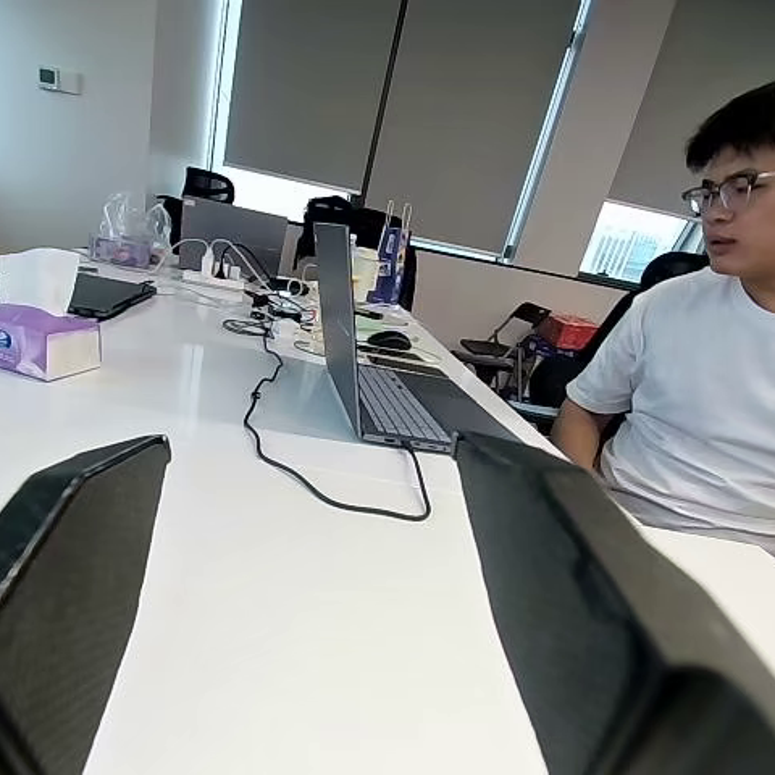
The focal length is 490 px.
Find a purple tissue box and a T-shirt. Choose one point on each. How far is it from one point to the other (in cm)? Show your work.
Purple tissue box: pixel (13, 338), depth ≈ 57.3 cm
T-shirt: pixel (724, 451), depth ≈ 77.9 cm
Offset across the image ≈ 101.2 cm
Depth offset = 77.9 - 57.3 = 20.6 cm
Straight-line distance = sqrt(offset across the image^2 + depth offset^2) = sqrt(101.2^2 + 20.6^2) = 103.3 cm
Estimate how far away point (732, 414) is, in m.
0.760
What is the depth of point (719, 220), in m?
0.661
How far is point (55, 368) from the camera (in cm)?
59.3
